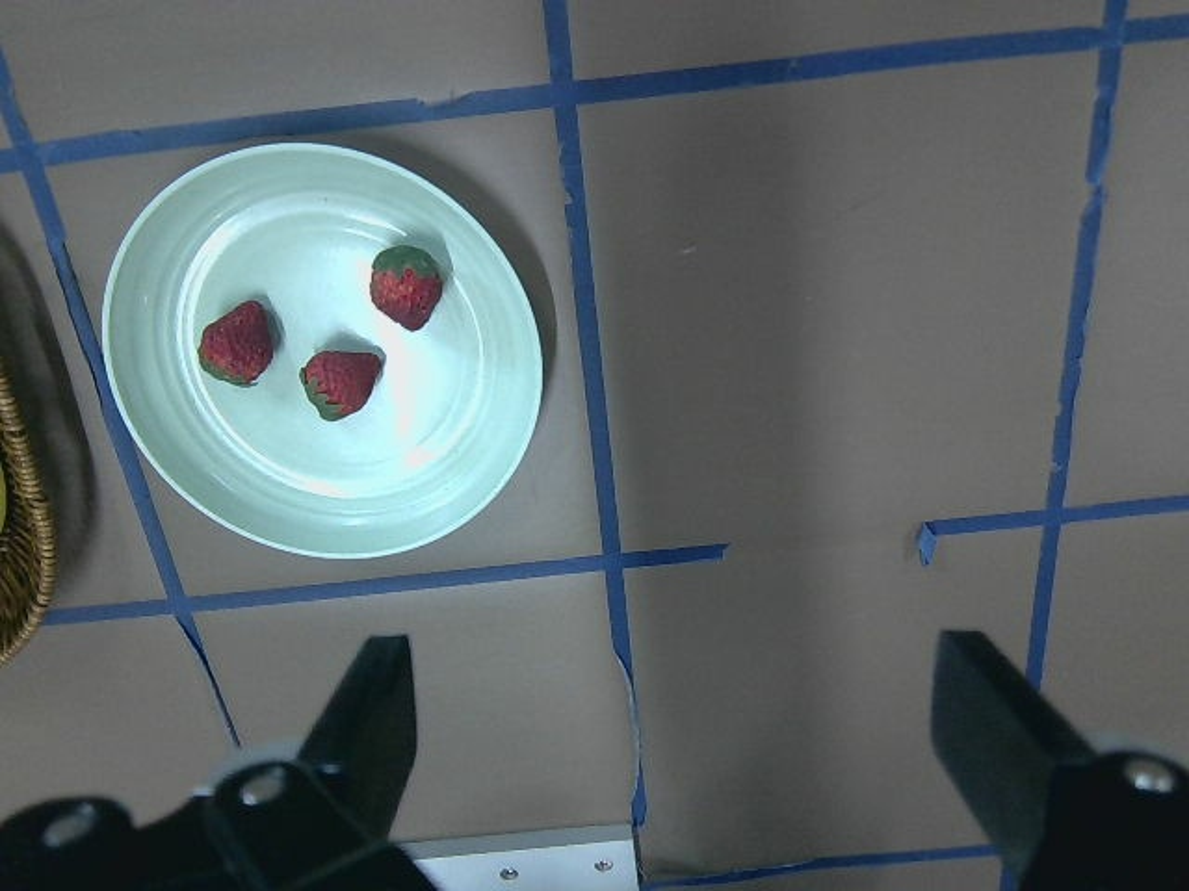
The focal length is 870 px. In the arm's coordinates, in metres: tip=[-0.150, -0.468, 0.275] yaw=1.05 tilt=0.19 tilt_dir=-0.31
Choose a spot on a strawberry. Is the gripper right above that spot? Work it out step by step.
Strawberry: at (405, 279)
Spot straight below the gripper: (622, 305)
Offset right in the image ≈ -0.094 m
Offset up in the image ≈ 0.022 m
Image right, in the arm's axes = (cos(yaw), sin(yaw)) = (cos(1.05), sin(1.05)) = (0.498, 0.867)
Image up, in the arm's axes = (-sin(yaw), cos(yaw)) = (-0.867, 0.498)
Move = offset right × image right + offset up × image up = -0.094 × (0.498, 0.867) + 0.022 × (-0.867, 0.498) = (-0.066, -0.071) m
New position = tip + move = (-0.150, -0.468) + (-0.066, -0.071) = (-0.216, -0.539) m
Distance to move = √((-0.066)² + (-0.071)²) = 0.097 m
Lined up (within 0.02 m)? 0.097 ≥ 0.02, so no
